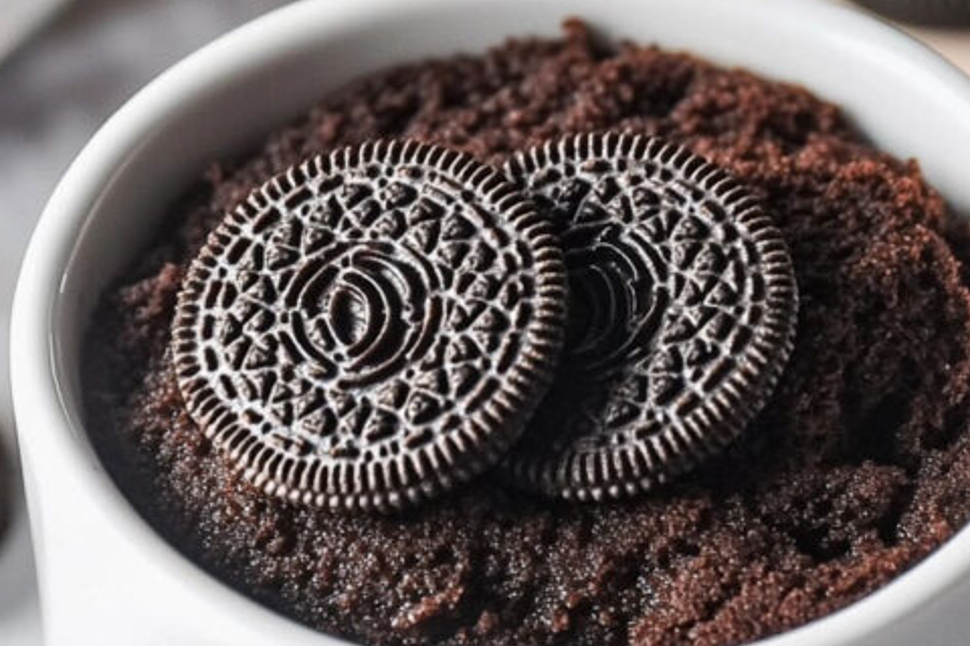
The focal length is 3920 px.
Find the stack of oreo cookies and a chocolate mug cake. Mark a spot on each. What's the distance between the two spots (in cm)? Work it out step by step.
Stack of oreo cookies: at (481, 319), depth ≈ 42.8 cm
Chocolate mug cake: at (514, 527), depth ≈ 43.1 cm
Offset across the image ≈ 2.3 cm
Depth offset = 43.1 - 42.8 = 0.3 cm
Total distance = √(offset across the image² + depth offset²) = √(2.3² + 0.3²) = 2.3 cm
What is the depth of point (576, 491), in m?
0.429
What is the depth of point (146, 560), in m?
0.425
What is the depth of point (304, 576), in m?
0.430
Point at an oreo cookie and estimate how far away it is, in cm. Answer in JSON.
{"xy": [372, 326], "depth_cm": 43.1}
